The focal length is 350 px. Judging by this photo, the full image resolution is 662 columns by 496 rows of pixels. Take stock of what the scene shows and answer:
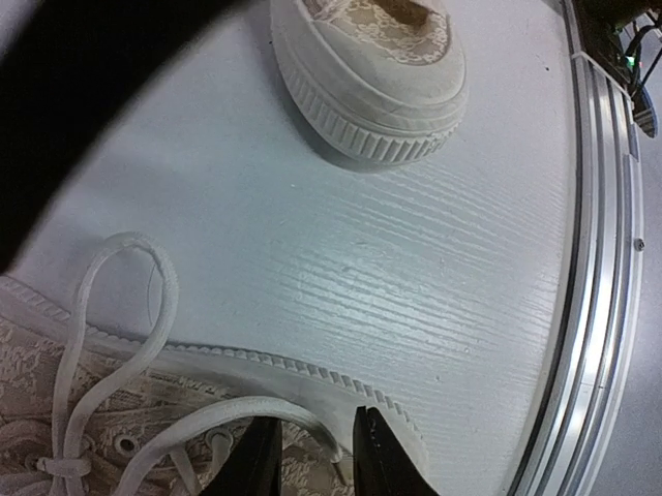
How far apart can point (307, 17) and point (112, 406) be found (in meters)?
0.16

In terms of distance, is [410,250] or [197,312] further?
[410,250]

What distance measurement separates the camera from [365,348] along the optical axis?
16.3 cm

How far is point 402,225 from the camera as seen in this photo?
0.18 metres

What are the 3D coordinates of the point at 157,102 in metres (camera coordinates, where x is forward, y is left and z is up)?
(0.155, 0.082, 0.070)

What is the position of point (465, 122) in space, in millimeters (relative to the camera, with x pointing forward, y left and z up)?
(198, -89, 74)

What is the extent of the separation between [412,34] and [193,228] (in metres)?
0.14

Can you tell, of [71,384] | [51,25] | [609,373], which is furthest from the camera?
[609,373]

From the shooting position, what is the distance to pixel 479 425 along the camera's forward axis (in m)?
0.17

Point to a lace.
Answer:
(233,410)

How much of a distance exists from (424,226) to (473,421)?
116 mm

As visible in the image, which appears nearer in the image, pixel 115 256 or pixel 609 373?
pixel 115 256

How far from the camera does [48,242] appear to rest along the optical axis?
133 millimetres

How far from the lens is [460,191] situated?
0.19 meters

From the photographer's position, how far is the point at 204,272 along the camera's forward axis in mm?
151

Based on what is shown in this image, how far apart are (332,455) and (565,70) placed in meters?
0.34

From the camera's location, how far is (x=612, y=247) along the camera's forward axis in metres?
0.21

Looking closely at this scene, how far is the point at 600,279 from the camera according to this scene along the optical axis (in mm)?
198
